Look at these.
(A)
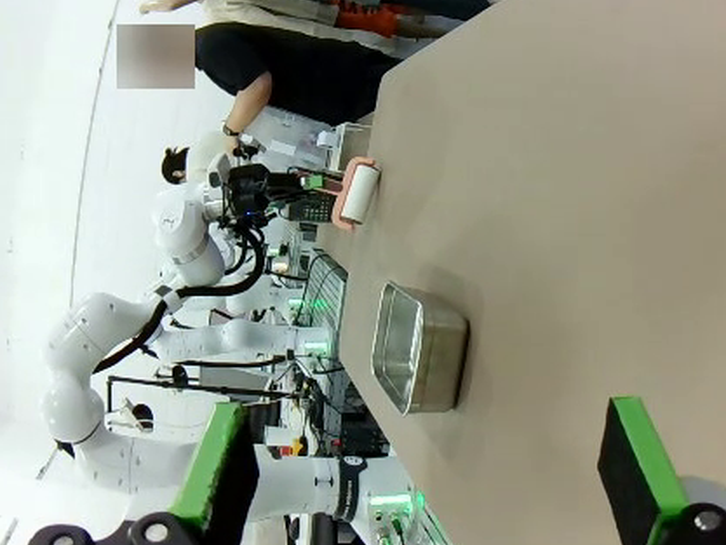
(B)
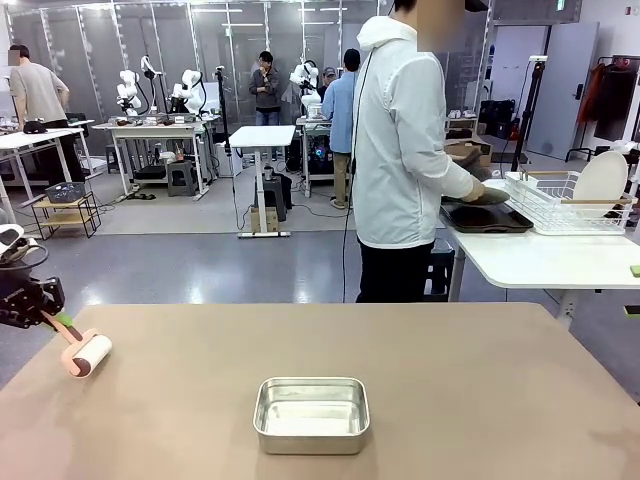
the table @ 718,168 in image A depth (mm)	322
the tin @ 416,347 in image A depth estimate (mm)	629
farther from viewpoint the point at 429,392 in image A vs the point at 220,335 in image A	point at 220,335 in image A
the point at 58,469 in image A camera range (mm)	4225
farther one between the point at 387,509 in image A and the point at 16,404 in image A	point at 16,404 in image A
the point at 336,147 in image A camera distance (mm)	2355
